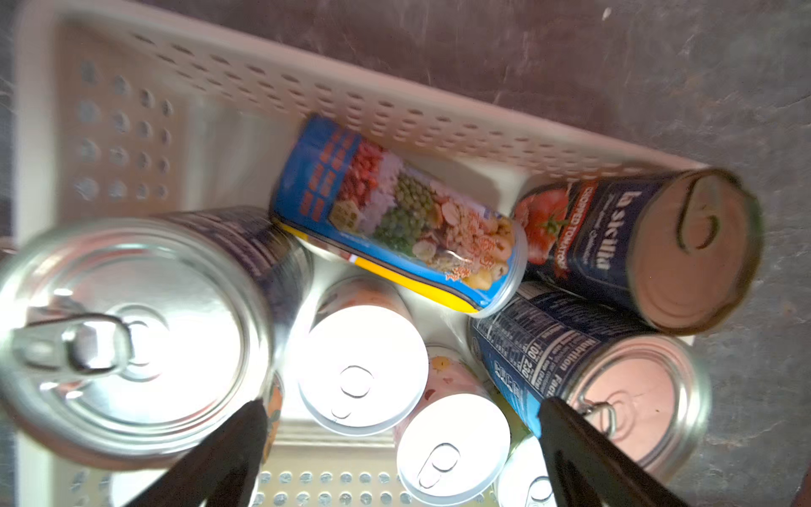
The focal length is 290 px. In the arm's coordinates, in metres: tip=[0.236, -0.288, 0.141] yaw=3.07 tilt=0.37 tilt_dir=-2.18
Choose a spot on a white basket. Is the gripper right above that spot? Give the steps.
White basket: pixel (116, 64)
Going straight down, the gripper lands at: (379, 328)
Error right in the picture ~ -0.113 m
Error up in the picture ~ 0.123 m
Picture right, in the arm's axes = (cos(yaw), sin(yaw)) = (cos(3.07), sin(3.07)) = (-0.997, 0.072)
Picture up, in the arm's axes = (-sin(yaw), cos(yaw)) = (-0.072, -0.997)
Move = error right * picture right + error up * picture up = -0.113 * (-0.997, 0.072) + 0.123 * (-0.072, -0.997) = (0.104, -0.131) m
Target = tip + move = (0.236, -0.288) + (0.104, -0.131) = (0.340, -0.419) m
Length of the move = sqrt(0.104**2 + (-0.131)**2) = 0.167 m
Lined up (within 0.02 m)? 0.167 >= 0.02, so no
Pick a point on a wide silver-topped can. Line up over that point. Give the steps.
Wide silver-topped can: pixel (145, 309)
Going straight down, the gripper lands at: (379, 328)
Error right in the picture ~ -0.084 m
Error up in the picture ~ 0.033 m
Picture right, in the arm's axes = (cos(yaw), sin(yaw)) = (cos(3.07), sin(3.07)) = (-0.997, 0.072)
Picture up, in the arm's axes = (-sin(yaw), cos(yaw)) = (-0.072, -0.997)
Move = error right * picture right + error up * picture up = -0.084 * (-0.997, 0.072) + 0.033 * (-0.072, -0.997) = (0.081, -0.039) m
Target = tip + move = (0.236, -0.288) + (0.081, -0.039) = (0.317, -0.327) m
Length of the move = sqrt(0.081**2 + (-0.039)**2) = 0.090 m
Lined up before the move (within 0.02 m)? 0.090 >= 0.02, so no
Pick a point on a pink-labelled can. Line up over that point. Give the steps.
Pink-labelled can: pixel (452, 437)
Going straight down, the gripper lands at: (379, 328)
Error right in the picture ~ 0.043 m
Error up in the picture ~ -0.067 m
Picture right, in the arm's axes = (cos(yaw), sin(yaw)) = (cos(3.07), sin(3.07)) = (-0.997, 0.072)
Picture up, in the arm's axes = (-sin(yaw), cos(yaw)) = (-0.072, -0.997)
Move = error right * picture right + error up * picture up = 0.043 * (-0.997, 0.072) + (-0.067) * (-0.072, -0.997) = (-0.038, 0.070) m
Target = tip + move = (0.236, -0.288) + (-0.038, 0.070) = (0.198, -0.218) m
Length of the move = sqrt((-0.038)**2 + 0.070**2) = 0.080 m
Lined up before the move (within 0.02 m)? 0.080 >= 0.02, so no
